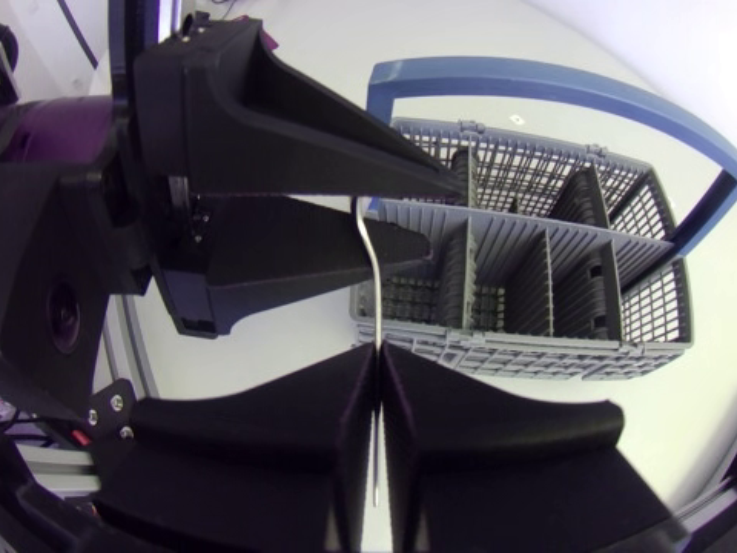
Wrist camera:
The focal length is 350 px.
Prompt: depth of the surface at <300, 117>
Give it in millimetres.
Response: approximately 90 mm

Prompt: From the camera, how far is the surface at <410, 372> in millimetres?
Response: approximately 73 mm

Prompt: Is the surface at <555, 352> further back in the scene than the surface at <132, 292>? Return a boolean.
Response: true

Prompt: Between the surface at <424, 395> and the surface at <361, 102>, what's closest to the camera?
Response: the surface at <424, 395>

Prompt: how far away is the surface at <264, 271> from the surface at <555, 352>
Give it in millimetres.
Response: approximately 148 mm

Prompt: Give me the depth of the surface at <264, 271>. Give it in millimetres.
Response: approximately 115 mm

